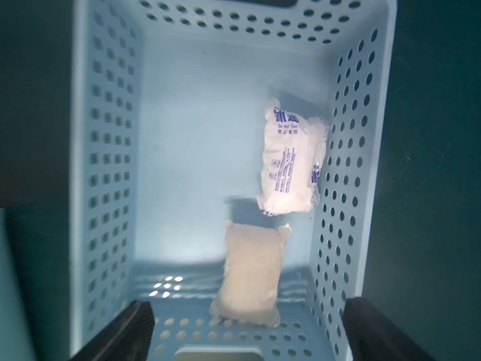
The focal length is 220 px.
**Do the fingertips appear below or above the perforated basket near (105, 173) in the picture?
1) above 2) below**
2

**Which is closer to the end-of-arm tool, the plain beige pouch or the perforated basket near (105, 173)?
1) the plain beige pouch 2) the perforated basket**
1

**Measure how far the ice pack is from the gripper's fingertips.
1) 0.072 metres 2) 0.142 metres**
2

